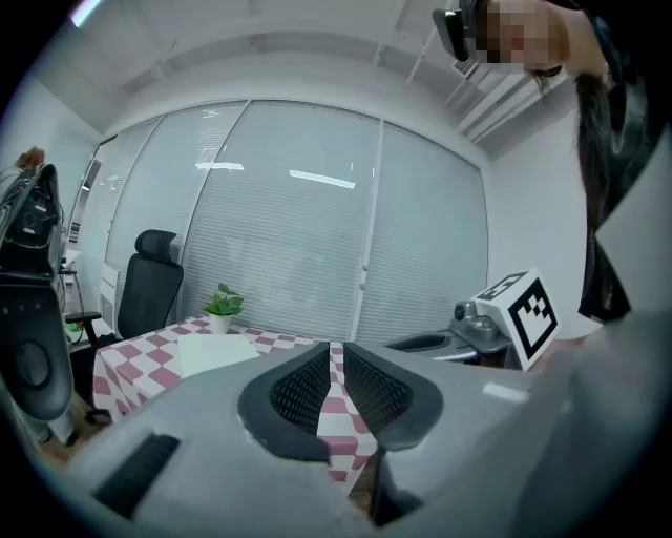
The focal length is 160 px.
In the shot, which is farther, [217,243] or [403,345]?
[217,243]

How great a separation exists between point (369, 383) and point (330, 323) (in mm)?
820

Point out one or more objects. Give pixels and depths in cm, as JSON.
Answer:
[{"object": "small potted plant", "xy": [221, 307], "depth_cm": 58.7}]

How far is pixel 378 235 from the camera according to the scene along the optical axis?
931 millimetres

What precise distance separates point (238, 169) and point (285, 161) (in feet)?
1.01

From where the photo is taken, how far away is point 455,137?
1.19 m

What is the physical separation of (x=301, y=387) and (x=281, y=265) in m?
0.82

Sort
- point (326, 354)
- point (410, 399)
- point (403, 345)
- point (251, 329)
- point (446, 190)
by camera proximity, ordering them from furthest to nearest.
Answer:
1. point (446, 190)
2. point (251, 329)
3. point (403, 345)
4. point (326, 354)
5. point (410, 399)

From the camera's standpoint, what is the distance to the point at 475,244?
1.08 meters

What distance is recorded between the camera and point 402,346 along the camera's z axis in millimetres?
176

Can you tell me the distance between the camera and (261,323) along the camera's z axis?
0.81 metres

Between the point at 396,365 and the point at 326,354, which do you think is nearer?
the point at 396,365

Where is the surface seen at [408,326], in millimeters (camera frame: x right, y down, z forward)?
(456, 376, 923)

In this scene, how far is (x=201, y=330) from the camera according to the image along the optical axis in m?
0.55

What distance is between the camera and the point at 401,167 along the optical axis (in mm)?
1008

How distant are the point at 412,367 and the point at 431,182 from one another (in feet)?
4.57

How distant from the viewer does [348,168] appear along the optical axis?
0.94 m

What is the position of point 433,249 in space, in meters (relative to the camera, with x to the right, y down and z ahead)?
(0.660, -0.121, 0.993)
